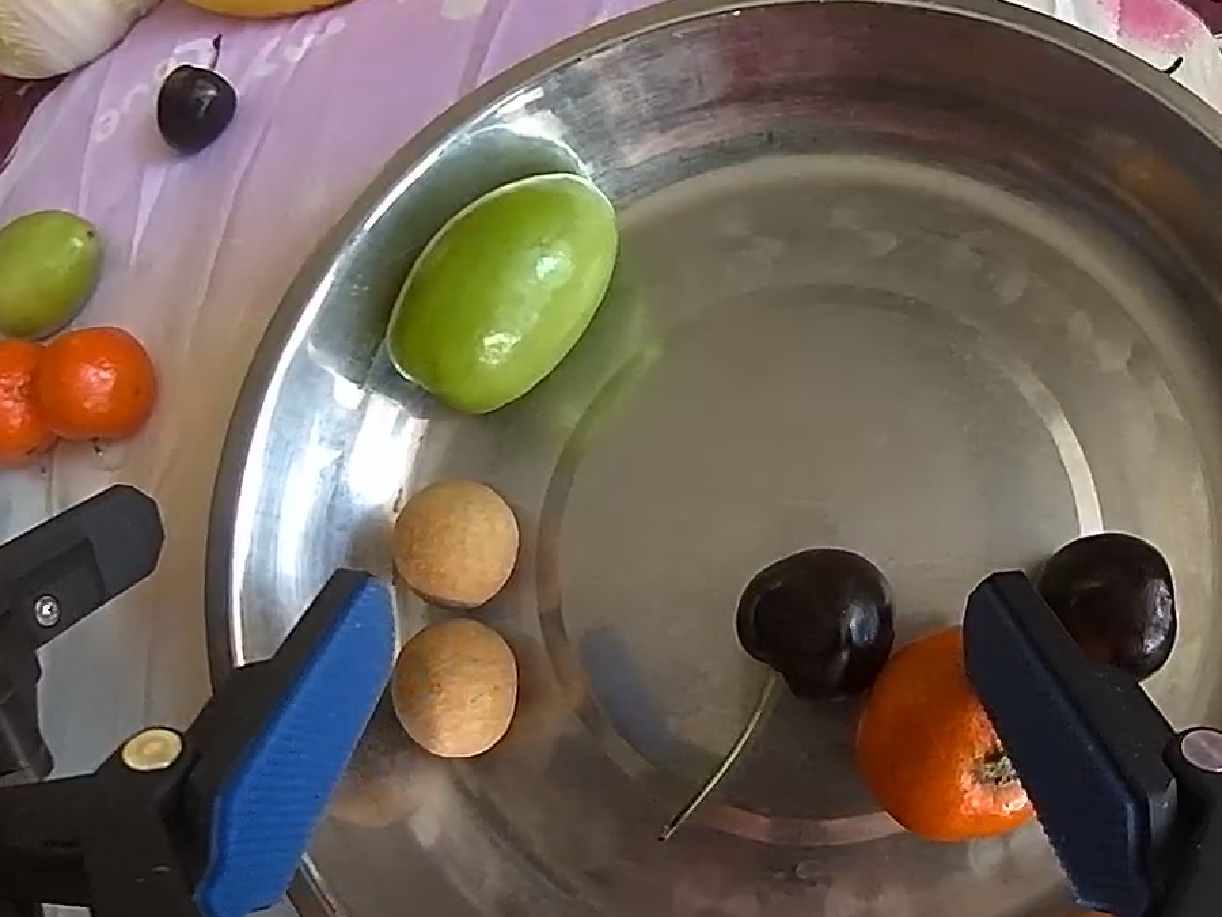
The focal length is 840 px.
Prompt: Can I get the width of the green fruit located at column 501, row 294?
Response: From the image, the width of the green fruit located at column 501, row 294 is estimated at 3.7 centimetres.

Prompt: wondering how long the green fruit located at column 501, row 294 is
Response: Lengthwise, the green fruit located at column 501, row 294 comes in at around 5.4 centimetres.

